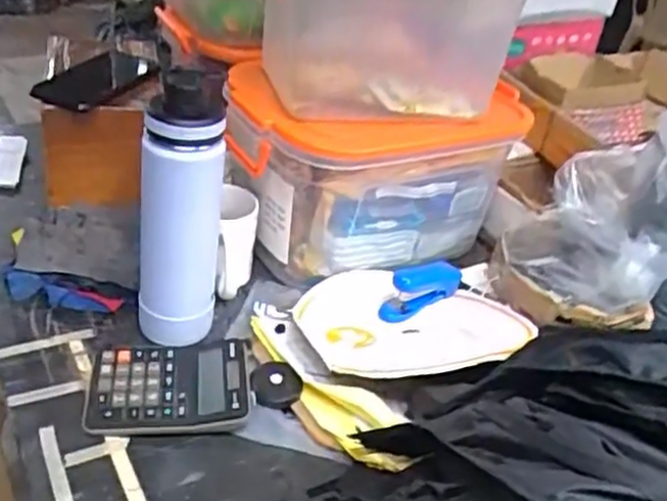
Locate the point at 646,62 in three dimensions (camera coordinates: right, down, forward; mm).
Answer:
(465, -279, 1108)

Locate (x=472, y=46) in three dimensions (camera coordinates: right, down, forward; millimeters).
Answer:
(155, -229, 824)

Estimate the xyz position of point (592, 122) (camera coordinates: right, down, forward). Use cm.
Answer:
(34.1, -16.9, 97.5)

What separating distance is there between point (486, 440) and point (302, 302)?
1.053ft

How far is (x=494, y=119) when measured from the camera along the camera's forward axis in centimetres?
82.4

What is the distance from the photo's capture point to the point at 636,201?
2.618ft

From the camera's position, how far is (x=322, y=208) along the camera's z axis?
0.785m

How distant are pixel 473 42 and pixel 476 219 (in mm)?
217

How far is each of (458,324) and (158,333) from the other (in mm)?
298

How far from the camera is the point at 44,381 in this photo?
66.0cm

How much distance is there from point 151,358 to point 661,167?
562 millimetres

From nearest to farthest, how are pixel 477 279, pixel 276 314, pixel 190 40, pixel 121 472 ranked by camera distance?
1. pixel 121 472
2. pixel 276 314
3. pixel 477 279
4. pixel 190 40

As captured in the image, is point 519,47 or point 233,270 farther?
point 519,47

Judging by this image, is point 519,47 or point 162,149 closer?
point 162,149

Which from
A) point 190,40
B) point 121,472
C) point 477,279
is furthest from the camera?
point 190,40

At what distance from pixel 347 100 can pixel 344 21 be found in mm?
80

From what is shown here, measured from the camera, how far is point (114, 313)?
744mm

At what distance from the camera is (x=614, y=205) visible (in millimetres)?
840

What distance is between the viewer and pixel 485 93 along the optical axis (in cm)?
82.4

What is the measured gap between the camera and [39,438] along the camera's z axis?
23.92 inches

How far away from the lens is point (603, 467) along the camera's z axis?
441mm

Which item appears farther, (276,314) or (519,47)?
(519,47)

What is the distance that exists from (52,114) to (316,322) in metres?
0.386
